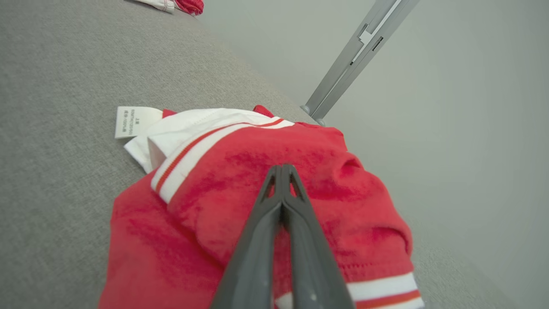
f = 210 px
Prompt: How far into the scene is the spot at (352, 205), counting from the camera? A rough figure will do.
Response: It's about 96 mm away.

Prompt: The garment at (206, 193) to the spot at (126, 102), how far? A rough figure will do.
Response: About 141 mm apart.

Prompt: Looking at this photo, is the spot at (126, 102) farther from the camera than the garment at (206, 193)? Return a boolean.
Response: True

